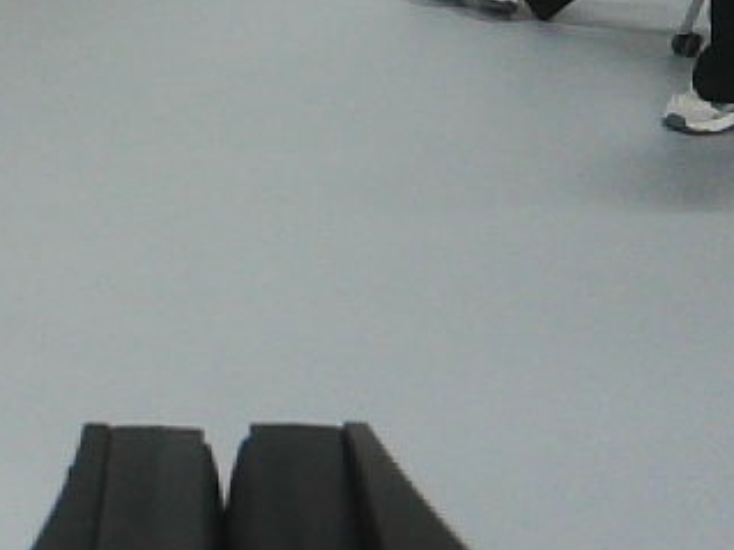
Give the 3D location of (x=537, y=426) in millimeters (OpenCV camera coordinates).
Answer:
(210, 189, 1494)

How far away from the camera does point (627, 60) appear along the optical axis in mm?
2449

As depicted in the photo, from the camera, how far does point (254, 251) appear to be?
1787 millimetres

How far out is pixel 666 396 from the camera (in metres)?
1.556

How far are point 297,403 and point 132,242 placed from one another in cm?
46.5

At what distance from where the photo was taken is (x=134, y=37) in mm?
2473

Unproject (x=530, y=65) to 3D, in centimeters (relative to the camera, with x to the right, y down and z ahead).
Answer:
(33.7, -43.7, 242.2)

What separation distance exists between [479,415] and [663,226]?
58.2cm

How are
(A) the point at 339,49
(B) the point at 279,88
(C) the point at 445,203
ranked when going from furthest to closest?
(A) the point at 339,49 > (B) the point at 279,88 > (C) the point at 445,203

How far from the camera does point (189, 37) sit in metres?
2.481

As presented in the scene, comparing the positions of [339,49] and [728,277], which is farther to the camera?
[339,49]

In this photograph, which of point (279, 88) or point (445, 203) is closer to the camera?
point (445, 203)

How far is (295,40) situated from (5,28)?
664mm

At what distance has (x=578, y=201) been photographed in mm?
1967

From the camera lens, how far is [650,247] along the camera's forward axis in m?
1.855

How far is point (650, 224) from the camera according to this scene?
1914mm

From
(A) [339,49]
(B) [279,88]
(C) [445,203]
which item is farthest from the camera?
(A) [339,49]

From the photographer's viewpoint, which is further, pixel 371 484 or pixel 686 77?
pixel 686 77

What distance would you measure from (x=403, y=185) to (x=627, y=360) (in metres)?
0.537

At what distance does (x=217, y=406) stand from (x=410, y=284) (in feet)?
1.296

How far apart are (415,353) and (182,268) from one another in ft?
1.283

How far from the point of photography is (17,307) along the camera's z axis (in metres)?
1.635

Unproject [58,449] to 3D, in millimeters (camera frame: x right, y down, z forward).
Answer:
(-379, 217, 1391)
